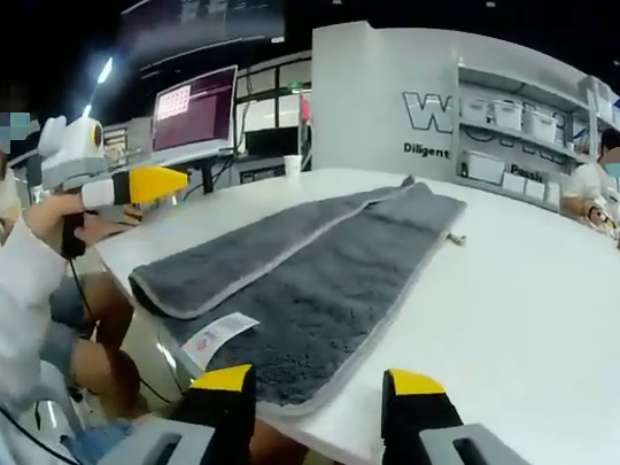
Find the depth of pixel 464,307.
I'd estimate 18.0 cm.

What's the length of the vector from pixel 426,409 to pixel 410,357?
Straight line: 8.0 cm.

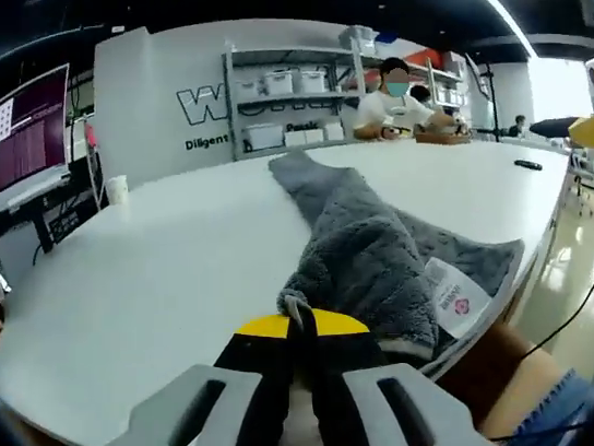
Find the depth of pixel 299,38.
I'd estimate 243.5 cm.

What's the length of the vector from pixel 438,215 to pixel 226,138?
Straight line: 275.5 cm.

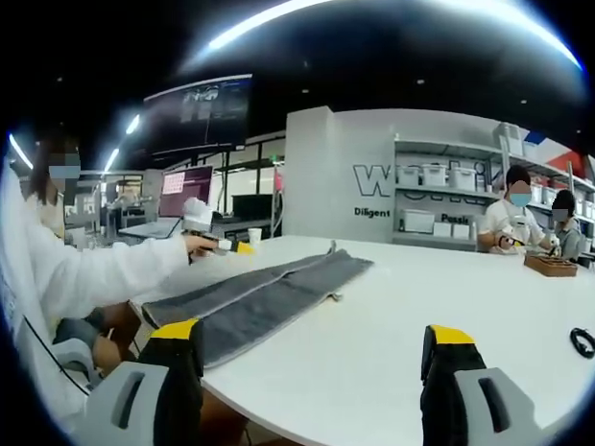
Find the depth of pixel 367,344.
I'd estimate 26.2 cm.

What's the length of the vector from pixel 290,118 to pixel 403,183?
Straight line: 212.0 cm.

